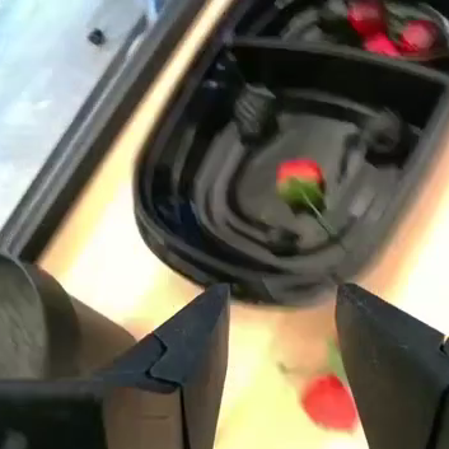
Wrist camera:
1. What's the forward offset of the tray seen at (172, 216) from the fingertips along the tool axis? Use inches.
Approx. 5.4 inches
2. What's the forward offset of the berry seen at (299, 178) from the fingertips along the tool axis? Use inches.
Approx. 5.0 inches
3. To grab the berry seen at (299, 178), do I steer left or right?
Right
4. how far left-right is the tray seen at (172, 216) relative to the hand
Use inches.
Left: 2.0 inches
